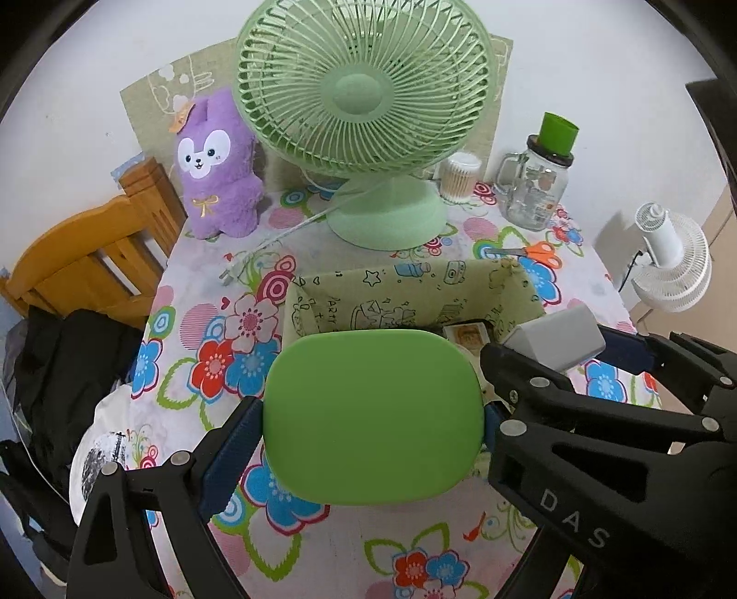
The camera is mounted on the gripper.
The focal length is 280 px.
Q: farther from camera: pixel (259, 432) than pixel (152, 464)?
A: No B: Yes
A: A
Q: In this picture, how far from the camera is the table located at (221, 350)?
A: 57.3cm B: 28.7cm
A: B
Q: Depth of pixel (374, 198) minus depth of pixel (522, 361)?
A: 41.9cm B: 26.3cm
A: B
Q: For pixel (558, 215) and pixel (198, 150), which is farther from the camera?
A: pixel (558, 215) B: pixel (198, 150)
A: A
